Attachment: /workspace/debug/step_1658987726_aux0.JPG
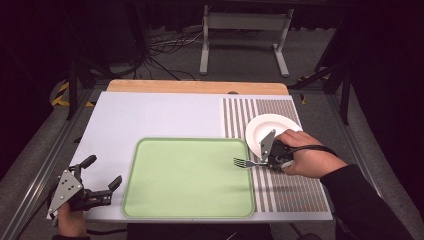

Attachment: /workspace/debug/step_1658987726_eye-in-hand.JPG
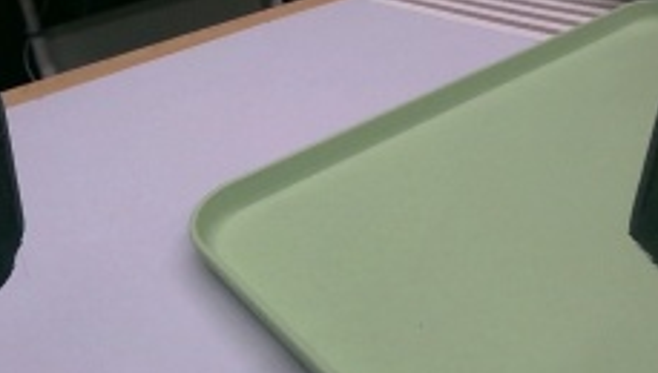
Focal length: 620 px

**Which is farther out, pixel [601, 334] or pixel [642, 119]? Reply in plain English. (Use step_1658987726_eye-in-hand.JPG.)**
That's pixel [642, 119].

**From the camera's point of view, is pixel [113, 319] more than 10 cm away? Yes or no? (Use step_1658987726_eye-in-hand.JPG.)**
Yes.

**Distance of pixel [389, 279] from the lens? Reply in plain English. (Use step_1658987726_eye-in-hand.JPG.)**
The depth is 24.0 cm.

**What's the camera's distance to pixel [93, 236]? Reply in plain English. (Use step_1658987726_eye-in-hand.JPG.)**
Looks like 28.6 cm.

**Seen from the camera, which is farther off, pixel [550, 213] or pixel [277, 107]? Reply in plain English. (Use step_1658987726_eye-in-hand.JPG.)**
Pixel [277, 107] is the farther one.

